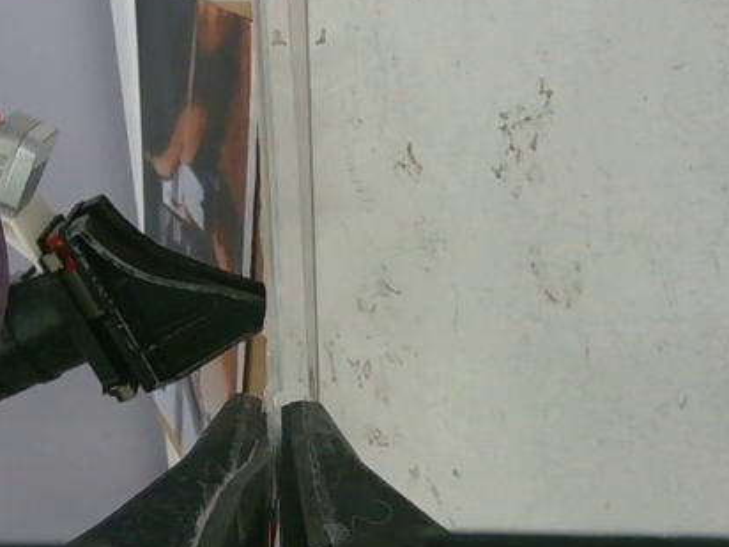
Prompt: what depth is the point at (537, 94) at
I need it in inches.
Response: 9.9 in

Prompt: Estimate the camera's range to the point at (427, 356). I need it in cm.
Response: 32.3 cm

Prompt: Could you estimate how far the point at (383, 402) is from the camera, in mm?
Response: 360 mm

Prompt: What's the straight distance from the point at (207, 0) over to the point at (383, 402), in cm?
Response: 29.4 cm

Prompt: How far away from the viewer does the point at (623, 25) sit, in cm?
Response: 21.9 cm

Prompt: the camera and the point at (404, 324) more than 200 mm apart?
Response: yes

